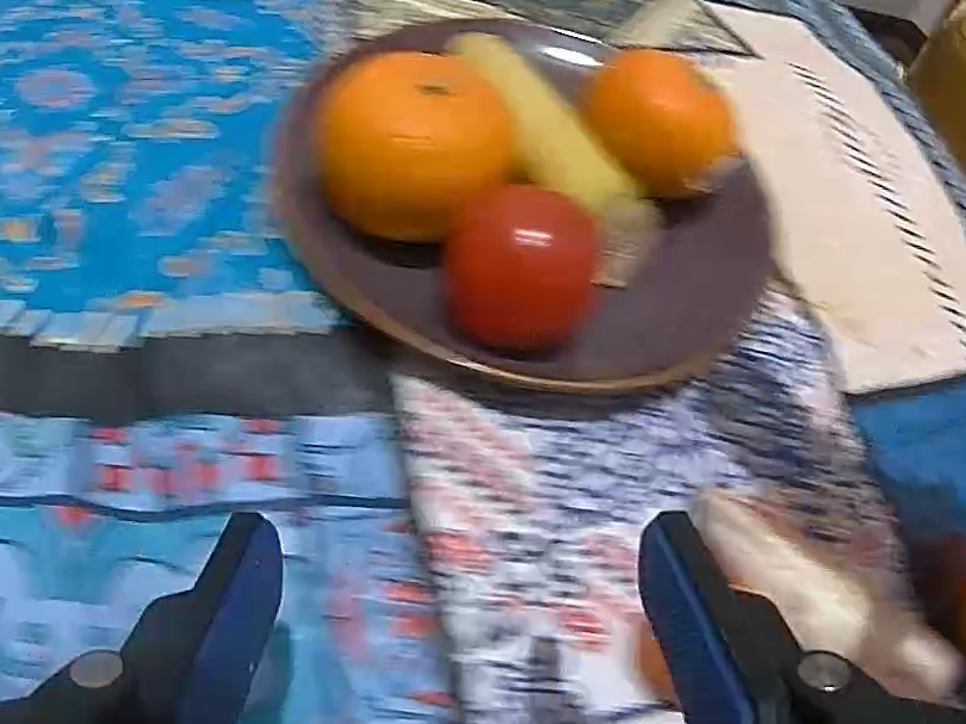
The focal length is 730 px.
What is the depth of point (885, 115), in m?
0.382
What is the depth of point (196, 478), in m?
0.189
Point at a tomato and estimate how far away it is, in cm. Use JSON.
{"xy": [522, 266], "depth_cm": 20.1}
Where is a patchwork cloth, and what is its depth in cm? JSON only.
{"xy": [44, 143], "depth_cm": 23.7}
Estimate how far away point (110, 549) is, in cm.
16.9
